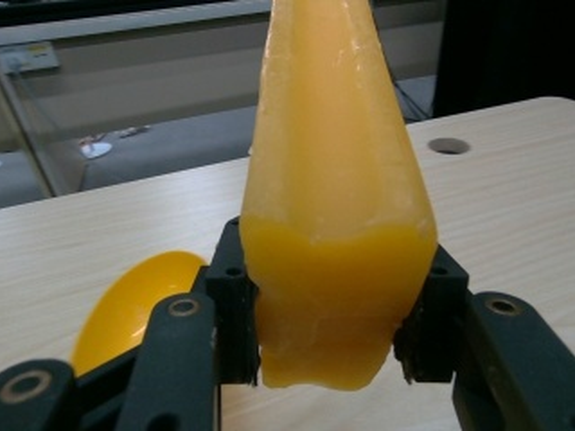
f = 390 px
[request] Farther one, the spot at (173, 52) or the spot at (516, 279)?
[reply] the spot at (173, 52)
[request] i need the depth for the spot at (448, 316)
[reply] 7.6 cm
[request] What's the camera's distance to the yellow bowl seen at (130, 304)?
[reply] 27.1 cm
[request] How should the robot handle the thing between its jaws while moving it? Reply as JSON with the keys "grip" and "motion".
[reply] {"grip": "keep a steady, moderate hold on both sides", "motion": "move slowly so it does not tip or slip"}
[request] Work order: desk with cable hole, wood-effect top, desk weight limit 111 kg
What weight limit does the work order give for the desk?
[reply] The work order gives a weight limit of 111 kg for the desk.
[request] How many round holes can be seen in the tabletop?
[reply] One
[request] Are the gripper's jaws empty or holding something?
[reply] Holding something
